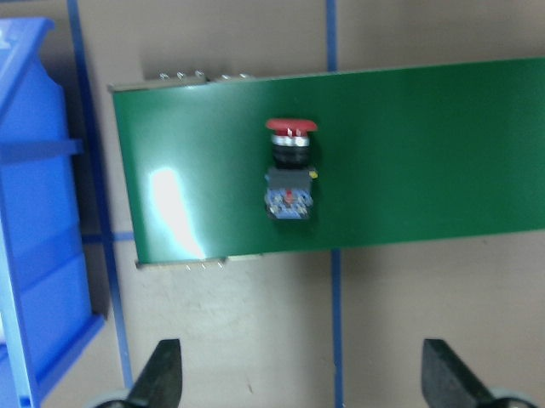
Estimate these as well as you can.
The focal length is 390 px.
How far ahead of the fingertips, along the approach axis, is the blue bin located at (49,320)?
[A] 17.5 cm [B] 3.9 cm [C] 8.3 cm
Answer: [A]
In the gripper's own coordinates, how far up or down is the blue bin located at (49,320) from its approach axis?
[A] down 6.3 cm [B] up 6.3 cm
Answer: [A]
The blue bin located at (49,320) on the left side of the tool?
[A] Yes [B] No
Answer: [A]
